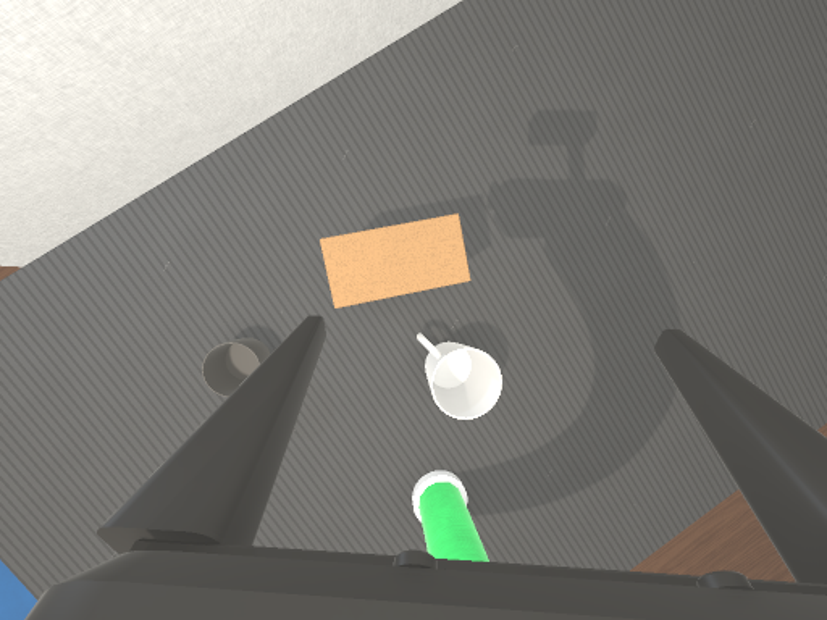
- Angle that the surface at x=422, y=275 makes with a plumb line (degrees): 90
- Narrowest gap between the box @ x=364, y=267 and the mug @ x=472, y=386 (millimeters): 68
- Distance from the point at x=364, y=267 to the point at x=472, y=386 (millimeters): 298
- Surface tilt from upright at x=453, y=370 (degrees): 90
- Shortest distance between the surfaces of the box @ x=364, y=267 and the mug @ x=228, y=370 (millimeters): 137
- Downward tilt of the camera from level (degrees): 82
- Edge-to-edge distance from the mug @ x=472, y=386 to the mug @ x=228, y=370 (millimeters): 218
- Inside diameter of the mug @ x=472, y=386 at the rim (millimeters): 92
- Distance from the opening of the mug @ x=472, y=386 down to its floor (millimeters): 111
